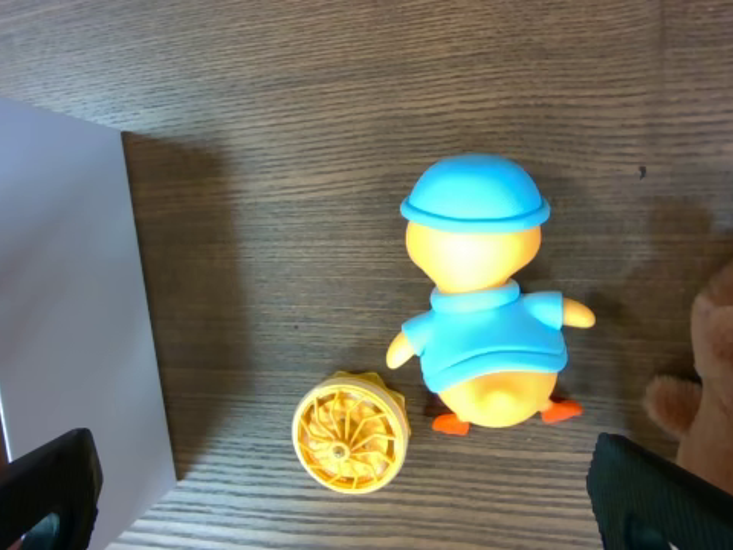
The blue cap at 477,196 is the destination. Which way should the yellow wheel be pushed: left or right? Answer: right
Looking at the picture, is the blue cap at 477,196 down or up from the yellow wheel? Just say which. Answer: up
Is the yellow wheel narrow enough to fit between gripper fingers opened all the way to 1 inch? Return a boolean. Answer: False
